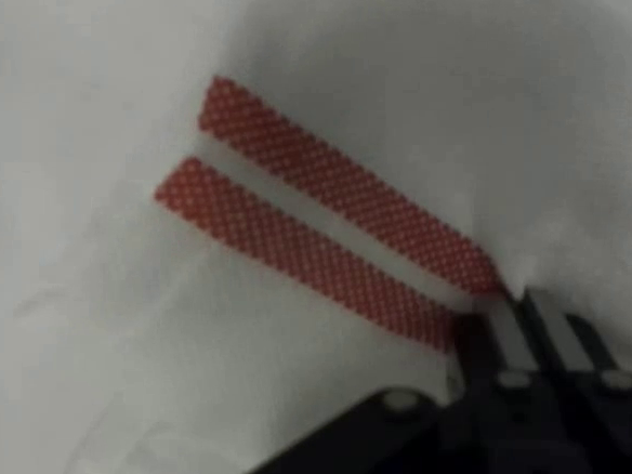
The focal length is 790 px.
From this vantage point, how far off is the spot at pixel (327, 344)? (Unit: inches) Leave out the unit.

6.7

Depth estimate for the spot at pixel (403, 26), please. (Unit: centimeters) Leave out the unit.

15.4

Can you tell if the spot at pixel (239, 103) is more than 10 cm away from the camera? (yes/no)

yes

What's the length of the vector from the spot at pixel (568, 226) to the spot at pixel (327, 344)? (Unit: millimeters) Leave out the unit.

56

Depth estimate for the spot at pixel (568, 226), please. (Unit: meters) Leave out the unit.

0.157

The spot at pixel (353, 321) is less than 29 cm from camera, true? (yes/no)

yes

